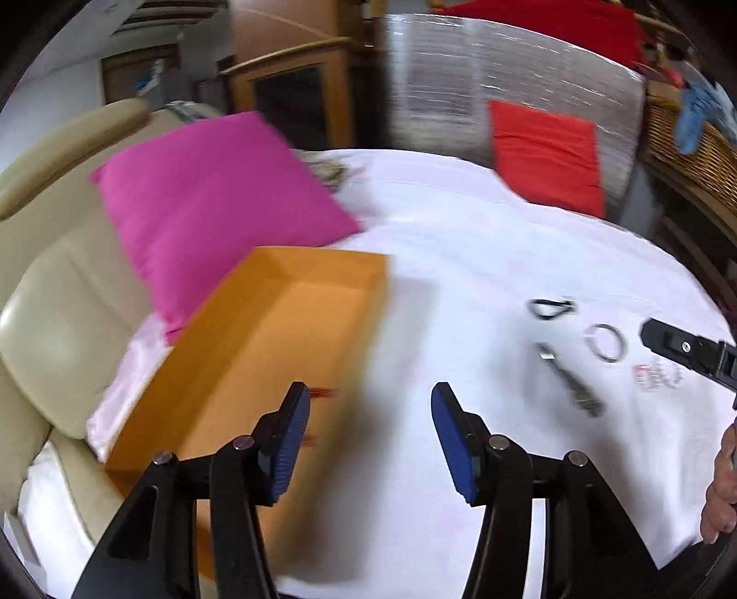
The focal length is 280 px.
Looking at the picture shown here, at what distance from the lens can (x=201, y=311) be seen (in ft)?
0.950

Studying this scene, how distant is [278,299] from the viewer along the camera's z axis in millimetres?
373

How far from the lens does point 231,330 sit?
333 millimetres

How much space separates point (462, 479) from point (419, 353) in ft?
0.734

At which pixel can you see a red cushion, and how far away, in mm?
(546, 157), 644 mm

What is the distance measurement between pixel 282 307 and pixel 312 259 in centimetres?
7.5

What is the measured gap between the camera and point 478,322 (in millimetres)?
319

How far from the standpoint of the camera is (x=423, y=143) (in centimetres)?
90.5

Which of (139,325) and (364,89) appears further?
(364,89)

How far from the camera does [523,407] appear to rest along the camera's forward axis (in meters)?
0.235

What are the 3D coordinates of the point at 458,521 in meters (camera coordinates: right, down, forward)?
(0.074, 0.167, 0.175)

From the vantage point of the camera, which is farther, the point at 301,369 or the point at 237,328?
the point at 237,328

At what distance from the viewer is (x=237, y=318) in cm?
34.4

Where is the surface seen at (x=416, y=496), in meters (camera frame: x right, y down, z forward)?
(0.041, 0.149, 0.196)

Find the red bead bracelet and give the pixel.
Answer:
[323, 392]

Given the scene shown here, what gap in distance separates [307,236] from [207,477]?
413mm

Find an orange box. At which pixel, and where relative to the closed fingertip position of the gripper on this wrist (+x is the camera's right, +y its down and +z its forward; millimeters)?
(277, 350), offset (-102, 7, 180)

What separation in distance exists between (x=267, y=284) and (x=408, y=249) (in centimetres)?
22.3

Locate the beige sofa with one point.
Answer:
[51,295]

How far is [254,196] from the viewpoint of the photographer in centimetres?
37.3

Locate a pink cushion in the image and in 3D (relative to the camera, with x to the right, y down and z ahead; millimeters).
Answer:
[217, 203], at (-210, -156, 336)

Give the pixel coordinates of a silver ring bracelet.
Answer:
[606, 343]

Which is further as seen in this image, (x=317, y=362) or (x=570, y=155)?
(x=570, y=155)
